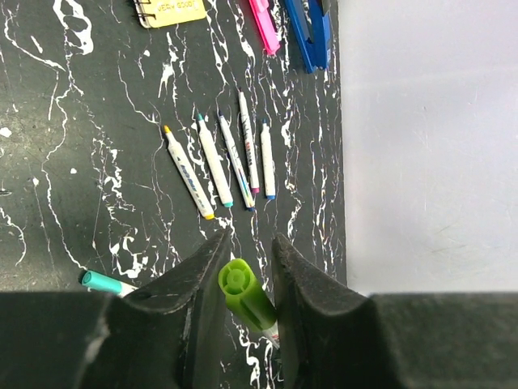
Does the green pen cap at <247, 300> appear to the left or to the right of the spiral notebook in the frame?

Right

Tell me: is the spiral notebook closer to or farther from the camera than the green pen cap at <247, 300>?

Farther

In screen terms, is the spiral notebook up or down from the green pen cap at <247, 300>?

Up

